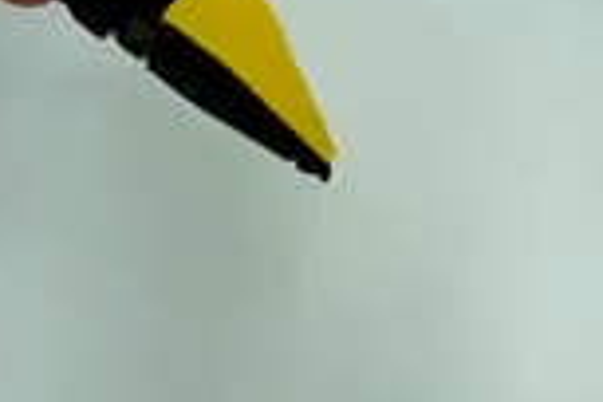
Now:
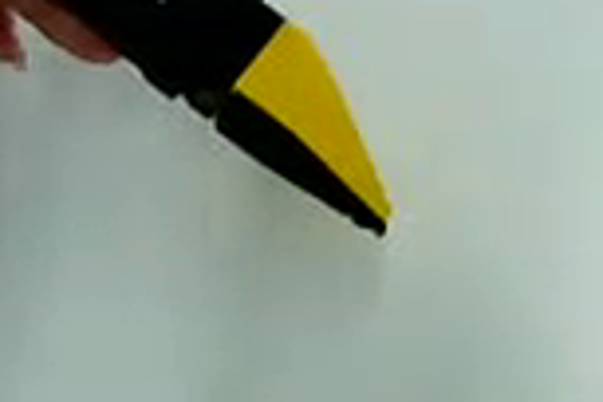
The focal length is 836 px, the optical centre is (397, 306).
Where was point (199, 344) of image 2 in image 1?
[143, 362]
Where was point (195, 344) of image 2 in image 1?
[139, 362]
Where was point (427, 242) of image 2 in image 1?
[375, 260]
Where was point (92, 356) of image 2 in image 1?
[34, 374]
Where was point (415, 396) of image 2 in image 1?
out of view
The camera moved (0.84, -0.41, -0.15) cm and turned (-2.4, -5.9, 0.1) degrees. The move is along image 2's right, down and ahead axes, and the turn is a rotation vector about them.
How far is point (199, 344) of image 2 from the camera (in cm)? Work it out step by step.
In image 1: (143, 362)
Lens distortion: too large to triangulate
Estimated depth ≈ 21.0 cm
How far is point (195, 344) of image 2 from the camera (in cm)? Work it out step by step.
In image 1: (139, 362)
Lens distortion: too large to triangulate
Estimated depth ≈ 21.0 cm
